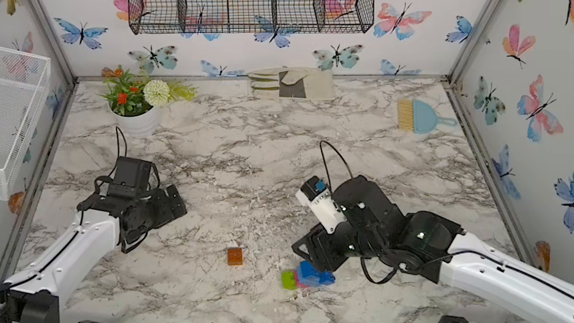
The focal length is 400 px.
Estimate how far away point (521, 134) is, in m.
0.97
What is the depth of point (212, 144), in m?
1.08
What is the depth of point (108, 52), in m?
1.19
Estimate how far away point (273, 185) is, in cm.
100.4
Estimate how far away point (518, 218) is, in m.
0.99
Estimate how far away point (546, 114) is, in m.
0.90
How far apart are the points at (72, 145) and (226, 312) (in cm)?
59.3
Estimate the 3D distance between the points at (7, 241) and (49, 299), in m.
0.64
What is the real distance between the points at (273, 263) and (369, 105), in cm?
55.1
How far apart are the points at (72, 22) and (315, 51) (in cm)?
70.1
